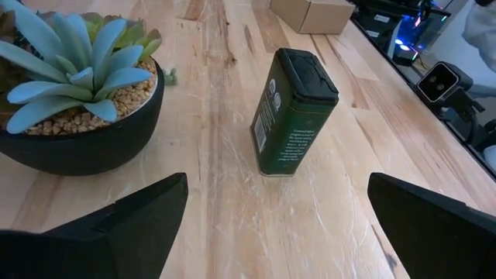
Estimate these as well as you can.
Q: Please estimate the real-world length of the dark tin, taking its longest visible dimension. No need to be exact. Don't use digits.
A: ninety-eight millimetres
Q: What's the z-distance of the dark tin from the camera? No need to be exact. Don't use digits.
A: one hundred sixty-two millimetres
